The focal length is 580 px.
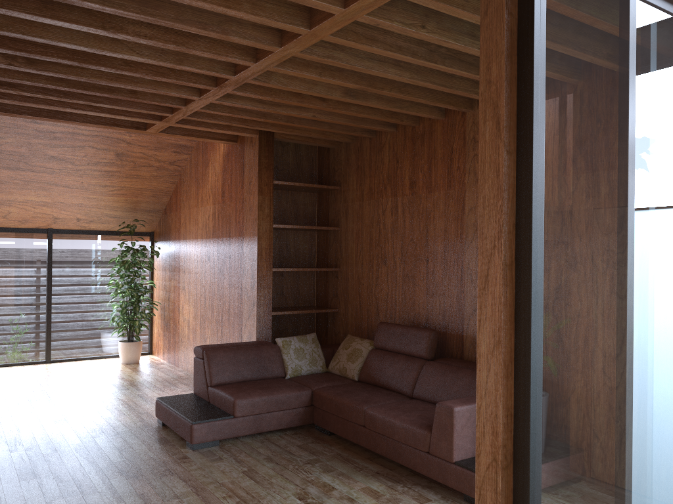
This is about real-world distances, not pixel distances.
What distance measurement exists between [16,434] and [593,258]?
13.4 ft

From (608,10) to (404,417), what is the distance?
2540mm

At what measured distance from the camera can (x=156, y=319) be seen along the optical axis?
725 centimetres

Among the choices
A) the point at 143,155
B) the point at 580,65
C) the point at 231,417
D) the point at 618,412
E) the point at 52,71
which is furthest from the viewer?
the point at 143,155

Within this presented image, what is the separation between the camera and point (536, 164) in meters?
1.71

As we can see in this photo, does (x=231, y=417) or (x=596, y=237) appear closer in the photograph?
(x=596, y=237)

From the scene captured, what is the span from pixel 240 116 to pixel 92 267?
3.73 meters

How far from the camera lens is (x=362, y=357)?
14.9 ft

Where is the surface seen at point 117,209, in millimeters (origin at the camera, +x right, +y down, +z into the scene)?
(-2652, -540, 6776)

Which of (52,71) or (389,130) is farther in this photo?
(389,130)

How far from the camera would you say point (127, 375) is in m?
6.08

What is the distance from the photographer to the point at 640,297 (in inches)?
57.6

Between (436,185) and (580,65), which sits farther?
(436,185)

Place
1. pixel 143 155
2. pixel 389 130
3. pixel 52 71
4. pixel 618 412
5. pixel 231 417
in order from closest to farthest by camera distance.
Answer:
1. pixel 618 412
2. pixel 52 71
3. pixel 231 417
4. pixel 389 130
5. pixel 143 155

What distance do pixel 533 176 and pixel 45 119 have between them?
4.03 meters

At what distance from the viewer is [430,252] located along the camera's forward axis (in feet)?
14.4

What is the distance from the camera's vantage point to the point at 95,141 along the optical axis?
18.8 ft

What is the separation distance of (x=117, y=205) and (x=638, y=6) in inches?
245

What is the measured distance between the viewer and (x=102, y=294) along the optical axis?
23.2 ft

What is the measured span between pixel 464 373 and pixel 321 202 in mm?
2562

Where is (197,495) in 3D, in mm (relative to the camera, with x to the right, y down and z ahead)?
(-779, 1263, 3057)

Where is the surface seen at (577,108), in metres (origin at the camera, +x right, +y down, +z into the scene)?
(0.64, -0.41, 1.62)

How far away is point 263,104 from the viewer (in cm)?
407
